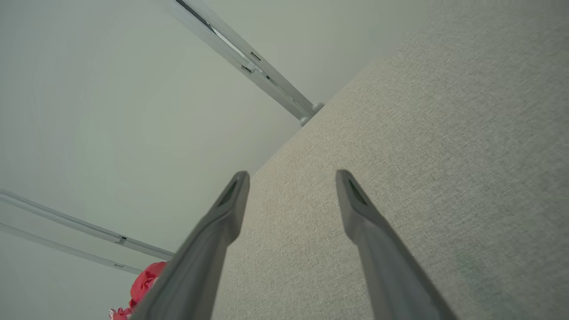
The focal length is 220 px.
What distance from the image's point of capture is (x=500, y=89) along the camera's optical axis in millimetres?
175

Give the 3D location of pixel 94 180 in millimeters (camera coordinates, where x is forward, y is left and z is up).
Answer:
(824, 731, -79)

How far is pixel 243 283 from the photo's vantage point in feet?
0.96

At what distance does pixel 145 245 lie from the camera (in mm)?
1051

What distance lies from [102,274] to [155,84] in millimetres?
822

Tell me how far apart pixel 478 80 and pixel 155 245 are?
1.28 metres

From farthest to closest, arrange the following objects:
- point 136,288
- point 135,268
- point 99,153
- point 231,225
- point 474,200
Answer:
point 135,268 → point 99,153 → point 136,288 → point 474,200 → point 231,225

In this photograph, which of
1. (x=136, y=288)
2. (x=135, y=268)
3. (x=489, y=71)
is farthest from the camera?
(x=135, y=268)

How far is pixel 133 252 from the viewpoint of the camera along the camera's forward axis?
3.323 ft

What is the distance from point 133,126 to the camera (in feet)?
2.40

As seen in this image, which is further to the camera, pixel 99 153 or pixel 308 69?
pixel 99 153

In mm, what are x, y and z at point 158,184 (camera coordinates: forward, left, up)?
(870, 498, -100)

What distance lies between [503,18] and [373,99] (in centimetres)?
14.9

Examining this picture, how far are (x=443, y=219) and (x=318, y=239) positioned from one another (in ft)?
0.39

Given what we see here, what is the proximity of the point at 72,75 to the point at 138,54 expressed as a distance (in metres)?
0.22

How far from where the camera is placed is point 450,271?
141 millimetres

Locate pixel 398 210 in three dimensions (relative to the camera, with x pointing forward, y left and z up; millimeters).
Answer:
(187, -99, -44)

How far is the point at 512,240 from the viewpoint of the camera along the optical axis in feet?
0.41

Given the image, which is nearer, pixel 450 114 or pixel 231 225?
pixel 231 225

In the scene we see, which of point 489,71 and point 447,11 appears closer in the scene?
point 489,71

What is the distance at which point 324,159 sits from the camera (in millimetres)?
307

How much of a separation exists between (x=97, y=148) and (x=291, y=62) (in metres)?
0.74

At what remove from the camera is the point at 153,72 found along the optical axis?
2.128ft
